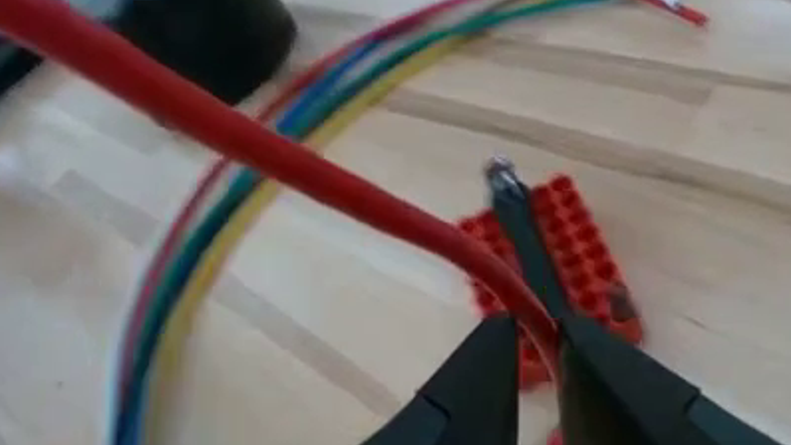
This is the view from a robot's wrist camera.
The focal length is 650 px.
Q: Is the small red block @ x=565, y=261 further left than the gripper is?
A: no
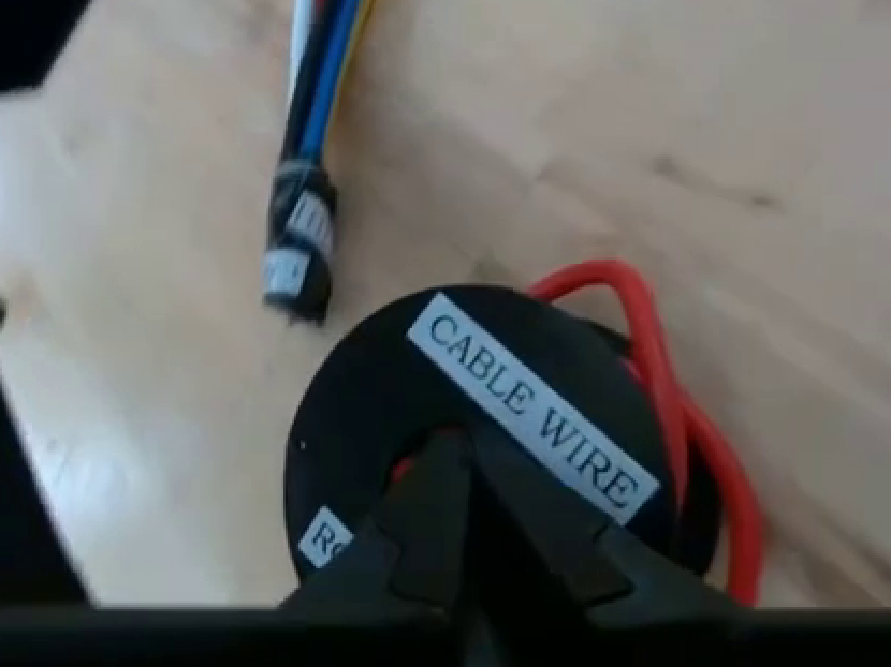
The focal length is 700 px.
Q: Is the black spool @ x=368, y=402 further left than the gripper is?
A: yes
